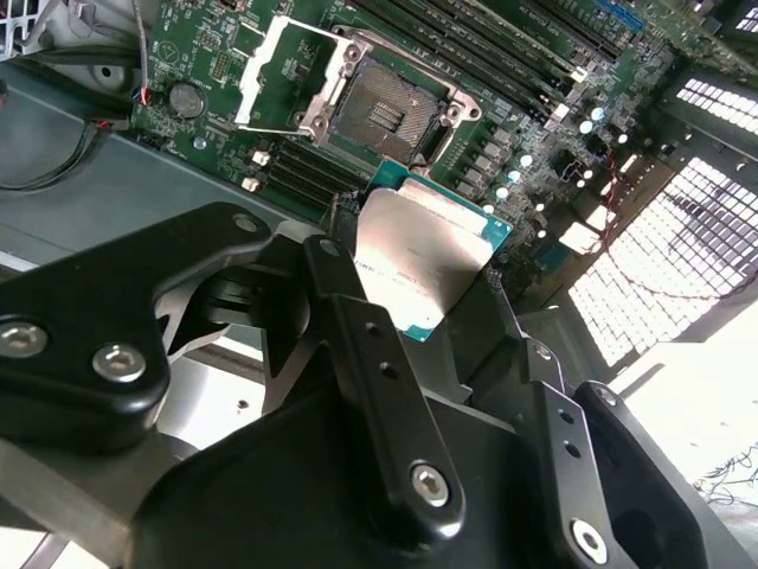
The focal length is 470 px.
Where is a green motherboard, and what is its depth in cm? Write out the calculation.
Pixel: (286, 97)
Endpoints: (134, 122), (634, 122)
Size in the image = 634 - 134 = 500 px
True size ≈ 32.0 cm
Distance from the camera = focal length · true size / size in the image = 470 · 32.0 / 500 = 30.1 cm
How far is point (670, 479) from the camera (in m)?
0.09
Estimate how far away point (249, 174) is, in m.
0.32
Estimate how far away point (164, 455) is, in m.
0.06
